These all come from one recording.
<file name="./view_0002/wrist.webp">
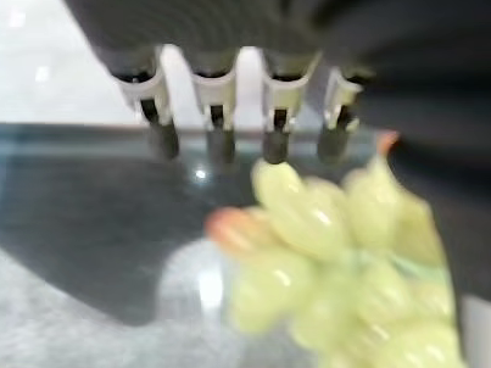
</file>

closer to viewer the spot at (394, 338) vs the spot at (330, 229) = spot at (394, 338)
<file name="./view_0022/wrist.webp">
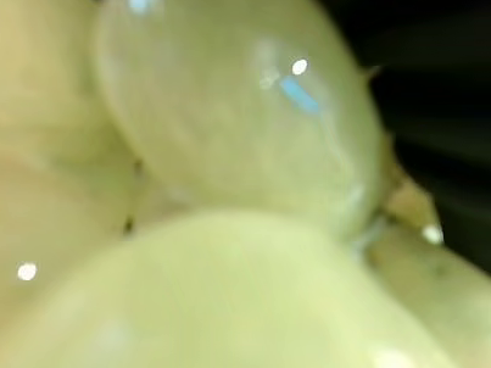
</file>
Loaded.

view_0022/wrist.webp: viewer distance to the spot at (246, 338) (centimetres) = 6.1
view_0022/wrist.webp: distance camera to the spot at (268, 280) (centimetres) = 6.6
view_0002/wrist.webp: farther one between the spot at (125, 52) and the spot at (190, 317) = spot at (190, 317)
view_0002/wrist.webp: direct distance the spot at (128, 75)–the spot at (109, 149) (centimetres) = 16.1
